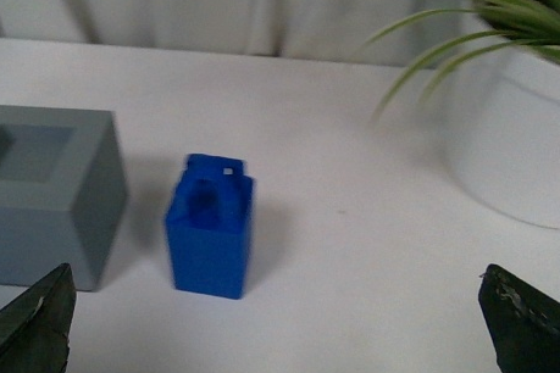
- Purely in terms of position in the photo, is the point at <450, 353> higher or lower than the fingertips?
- The point at <450, 353> is lower in the photo.
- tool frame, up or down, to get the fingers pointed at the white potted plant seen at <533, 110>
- It's down in the gripper's frame.
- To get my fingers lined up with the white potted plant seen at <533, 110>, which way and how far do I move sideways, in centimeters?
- Something like 18.3 cm to the right.
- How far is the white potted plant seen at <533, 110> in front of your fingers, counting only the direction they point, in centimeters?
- About 20.5 cm.
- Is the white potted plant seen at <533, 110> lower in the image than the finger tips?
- No.
